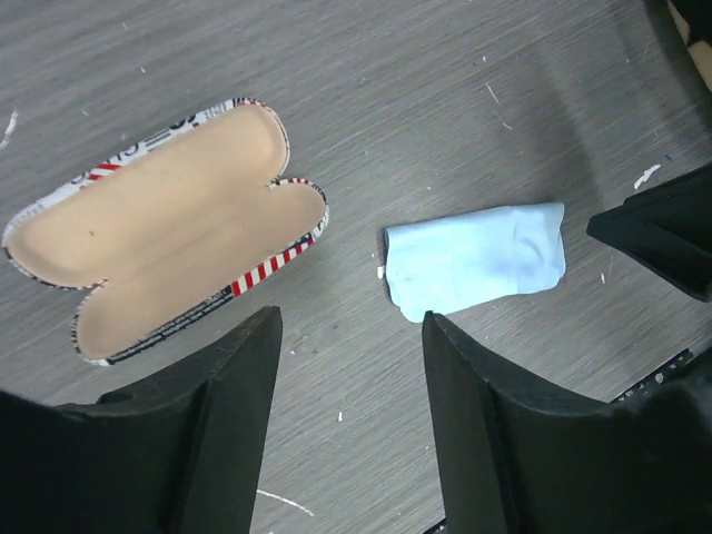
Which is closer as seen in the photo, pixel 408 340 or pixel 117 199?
pixel 117 199

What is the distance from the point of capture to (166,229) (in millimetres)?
267

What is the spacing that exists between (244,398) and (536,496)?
65 millimetres

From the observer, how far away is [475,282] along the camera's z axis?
321mm

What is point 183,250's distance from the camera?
270mm

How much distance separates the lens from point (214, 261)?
10.68 inches

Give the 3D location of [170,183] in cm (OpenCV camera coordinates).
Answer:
(-11.0, -5.1, 25.8)

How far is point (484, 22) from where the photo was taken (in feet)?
1.026

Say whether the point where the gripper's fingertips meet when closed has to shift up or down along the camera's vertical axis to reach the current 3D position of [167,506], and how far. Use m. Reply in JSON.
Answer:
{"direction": "down", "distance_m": 0.020}

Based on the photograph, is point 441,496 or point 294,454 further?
point 441,496

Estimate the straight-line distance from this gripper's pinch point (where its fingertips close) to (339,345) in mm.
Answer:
158

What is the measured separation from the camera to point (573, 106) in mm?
333

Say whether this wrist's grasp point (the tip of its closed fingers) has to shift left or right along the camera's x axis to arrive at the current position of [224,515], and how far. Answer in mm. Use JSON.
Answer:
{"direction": "left", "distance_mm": 24}

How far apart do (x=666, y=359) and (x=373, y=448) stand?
264mm

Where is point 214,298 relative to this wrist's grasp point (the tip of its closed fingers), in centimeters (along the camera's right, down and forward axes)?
(-7.3, -0.1, 8.1)

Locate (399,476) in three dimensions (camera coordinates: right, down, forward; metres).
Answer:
(0.032, 0.153, 0.319)

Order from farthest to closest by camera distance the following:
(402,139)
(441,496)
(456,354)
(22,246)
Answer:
(441,496) > (402,139) > (22,246) > (456,354)

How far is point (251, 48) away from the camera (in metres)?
0.278

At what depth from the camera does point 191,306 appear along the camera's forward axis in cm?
25.2

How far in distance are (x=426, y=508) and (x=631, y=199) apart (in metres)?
0.258

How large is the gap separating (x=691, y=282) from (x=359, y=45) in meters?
0.247

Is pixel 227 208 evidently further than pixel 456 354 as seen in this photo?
Yes

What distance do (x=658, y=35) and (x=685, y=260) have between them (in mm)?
220

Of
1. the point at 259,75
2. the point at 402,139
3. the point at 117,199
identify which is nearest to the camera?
the point at 117,199

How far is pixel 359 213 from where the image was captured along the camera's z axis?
30.0 cm

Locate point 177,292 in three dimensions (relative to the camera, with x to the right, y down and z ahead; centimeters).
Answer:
(-10.9, 1.4, 26.4)

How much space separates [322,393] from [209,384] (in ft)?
0.751
